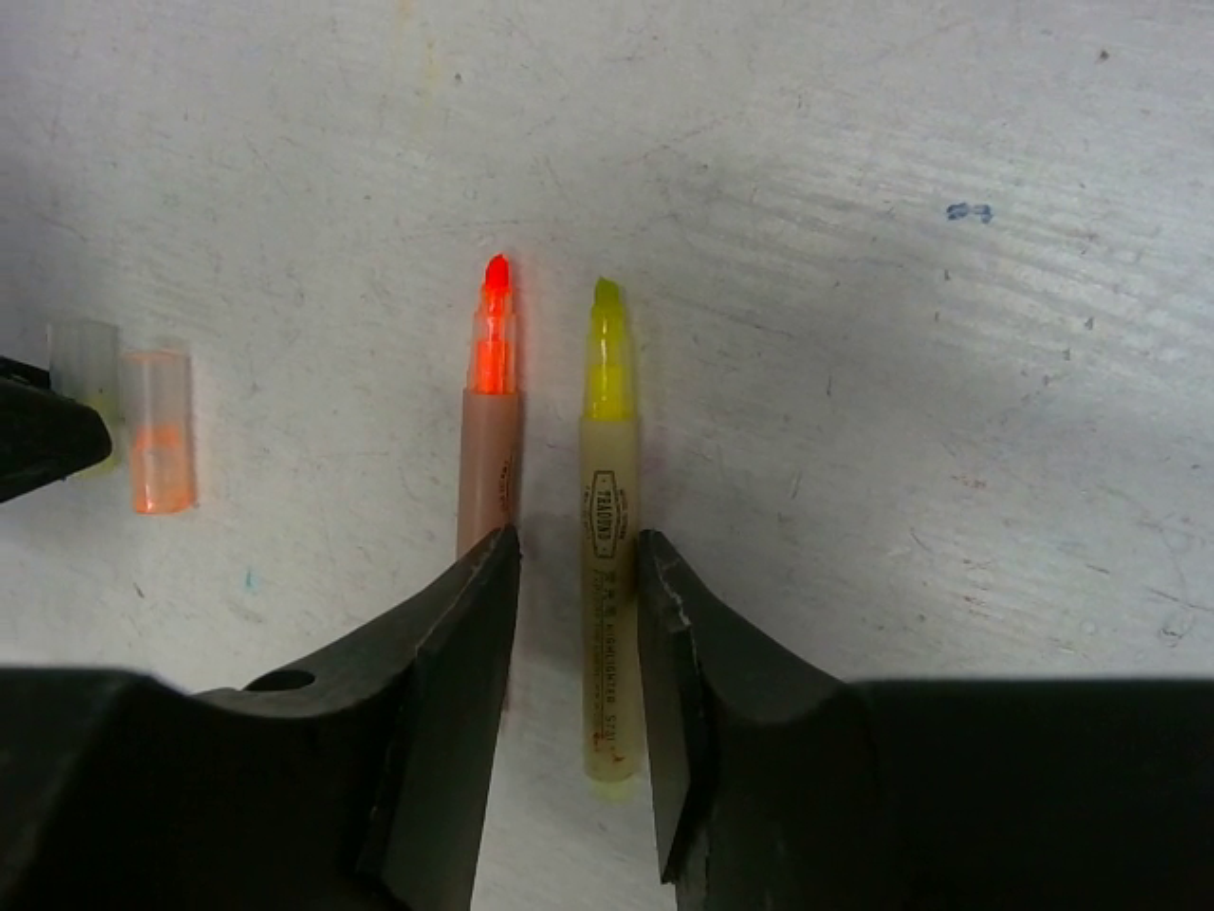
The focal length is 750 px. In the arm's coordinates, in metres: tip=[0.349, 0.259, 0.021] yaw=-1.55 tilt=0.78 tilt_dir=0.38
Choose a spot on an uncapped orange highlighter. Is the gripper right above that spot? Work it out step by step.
Uncapped orange highlighter: at (488, 409)
Spot straight below the gripper: (576, 549)
Error right in the image ≈ -0.016 m
Error up in the image ≈ 0.028 m
Image right, in the arm's axes = (cos(yaw), sin(yaw)) = (cos(-1.55), sin(-1.55)) = (0.021, -1.000)
Image up, in the arm's axes = (-sin(yaw), cos(yaw)) = (1.000, 0.021)
Move = error right × image right + error up × image up = -0.016 × (0.021, -1.000) + 0.028 × (1.000, 0.021) = (0.028, 0.017) m
New position = tip + move = (0.349, 0.259) + (0.028, 0.017) = (0.377, 0.276) m
Distance to move = √(0.028² + 0.017²) = 0.033 m
Lined up (within 0.02 m)? 0.033 ≥ 0.02, so no
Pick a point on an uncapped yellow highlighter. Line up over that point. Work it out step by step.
Uncapped yellow highlighter: at (607, 534)
Spot straight below the gripper: (576, 549)
Error right in the image ≈ 0.007 m
Error up in the image ≈ 0.005 m
Image right, in the arm's axes = (cos(yaw), sin(yaw)) = (cos(-1.55), sin(-1.55)) = (0.021, -1.000)
Image up, in the arm's axes = (-sin(yaw), cos(yaw)) = (1.000, 0.021)
Move = error right × image right + error up × image up = 0.007 × (0.021, -1.000) + 0.005 × (1.000, 0.021) = (0.005, -0.007) m
New position = tip + move = (0.349, 0.259) + (0.005, -0.007) = (0.354, 0.252) m
Distance to move = √(0.005² + (-0.007)²) = 0.009 m
Lined up to begin with (within 0.02 m)? 0.009 < 0.02, so yes
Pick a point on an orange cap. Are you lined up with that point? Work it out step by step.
Orange cap: at (162, 427)
Spot straight below the gripper: (576, 549)
Error right in the image ≈ -0.107 m
Error up in the image ≈ 0.021 m
Image right, in the arm's axes = (cos(yaw), sin(yaw)) = (cos(-1.55), sin(-1.55)) = (0.021, -1.000)
Image up, in the arm's axes = (-sin(yaw), cos(yaw)) = (1.000, 0.021)
Move = error right × image right + error up × image up = -0.107 × (0.021, -1.000) + 0.021 × (1.000, 0.021) = (0.019, 0.107) m
New position = tip + move = (0.349, 0.259) + (0.019, 0.107) = (0.368, 0.366) m
Distance to move = √(0.019² + 0.107²) = 0.109 m
Lined up (within 0.02 m)? 0.109 ≥ 0.02, so no
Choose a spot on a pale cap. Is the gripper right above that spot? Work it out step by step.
Pale cap: at (84, 361)
Spot straight below the gripper: (576, 549)
Error right in the image ≈ -0.136 m
Error up in the image ≈ 0.036 m
Image right, in the arm's axes = (cos(yaw), sin(yaw)) = (cos(-1.55), sin(-1.55)) = (0.021, -1.000)
Image up, in the arm's axes = (-sin(yaw), cos(yaw)) = (1.000, 0.021)
Move = error right × image right + error up × image up = -0.136 × (0.021, -1.000) + 0.036 × (1.000, 0.021) = (0.033, 0.137) m
New position = tip + move = (0.349, 0.259) + (0.033, 0.137) = (0.382, 0.396) m
Distance to move = √(0.033² + 0.137²) = 0.141 m
Lined up (within 0.02 m)? 0.141 ≥ 0.02, so no
